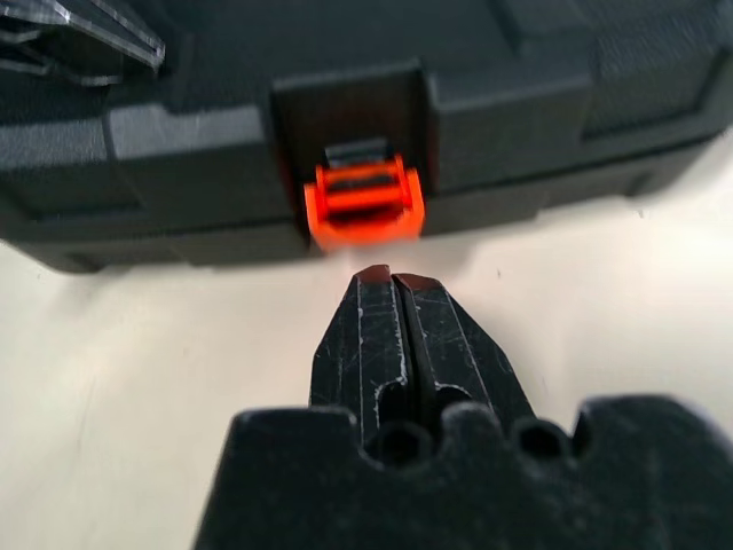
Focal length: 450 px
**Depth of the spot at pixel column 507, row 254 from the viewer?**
Approx. 5.1 in.

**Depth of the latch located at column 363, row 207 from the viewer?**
Approx. 4.2 in.

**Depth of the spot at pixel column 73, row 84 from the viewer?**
Approx. 4.1 in.

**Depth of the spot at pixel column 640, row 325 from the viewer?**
Approx. 4.5 in.

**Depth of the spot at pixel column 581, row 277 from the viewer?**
Approx. 4.9 in.

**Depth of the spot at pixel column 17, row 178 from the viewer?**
Approx. 4.0 in.

